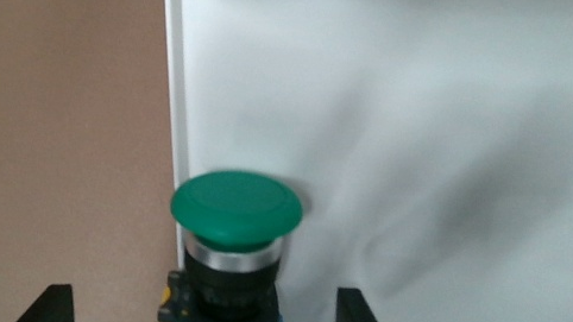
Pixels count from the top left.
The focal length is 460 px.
Query: What about the button located at x=234, y=292, within 0.025 m of the jaw tips? True or false?
Result: True.
